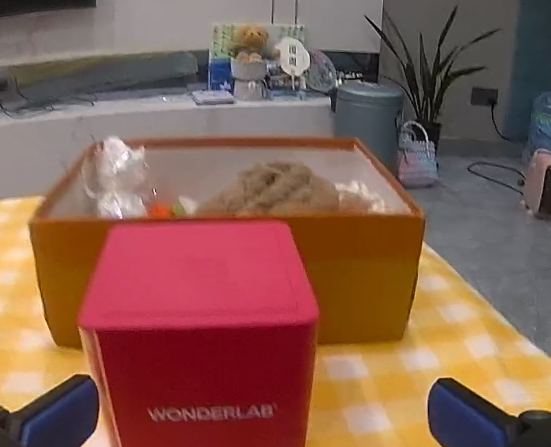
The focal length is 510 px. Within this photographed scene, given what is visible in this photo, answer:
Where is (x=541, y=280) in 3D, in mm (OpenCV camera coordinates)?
(750, 150, 1302)

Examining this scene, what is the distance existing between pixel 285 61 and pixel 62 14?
88.0 cm

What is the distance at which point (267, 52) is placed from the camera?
1.926 m

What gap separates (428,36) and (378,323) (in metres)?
2.027

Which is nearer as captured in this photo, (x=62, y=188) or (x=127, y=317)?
(x=127, y=317)

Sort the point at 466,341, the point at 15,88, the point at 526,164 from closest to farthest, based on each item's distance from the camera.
the point at 466,341 → the point at 15,88 → the point at 526,164

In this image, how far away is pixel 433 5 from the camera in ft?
6.710

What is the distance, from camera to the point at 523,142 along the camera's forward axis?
244.7 cm

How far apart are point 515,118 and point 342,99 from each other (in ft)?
3.880

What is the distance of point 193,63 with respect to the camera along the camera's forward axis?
193.1cm

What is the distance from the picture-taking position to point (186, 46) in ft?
6.216

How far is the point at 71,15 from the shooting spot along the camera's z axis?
171.6 centimetres

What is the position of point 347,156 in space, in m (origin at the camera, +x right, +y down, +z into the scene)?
(0.077, -0.072, 0.543)

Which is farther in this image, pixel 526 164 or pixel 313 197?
pixel 526 164

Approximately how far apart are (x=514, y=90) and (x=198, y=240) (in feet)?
8.057

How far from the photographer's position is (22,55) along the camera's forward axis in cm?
172.9

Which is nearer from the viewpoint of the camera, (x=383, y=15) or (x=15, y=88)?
(x=15, y=88)

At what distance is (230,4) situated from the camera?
186.1 centimetres

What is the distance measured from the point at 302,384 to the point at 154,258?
0.349 feet

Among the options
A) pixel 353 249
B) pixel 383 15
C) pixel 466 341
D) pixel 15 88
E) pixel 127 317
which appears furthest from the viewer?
pixel 383 15

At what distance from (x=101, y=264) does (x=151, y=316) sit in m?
0.060

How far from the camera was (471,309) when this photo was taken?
0.442 meters

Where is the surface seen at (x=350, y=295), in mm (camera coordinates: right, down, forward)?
(56, 53, 377)
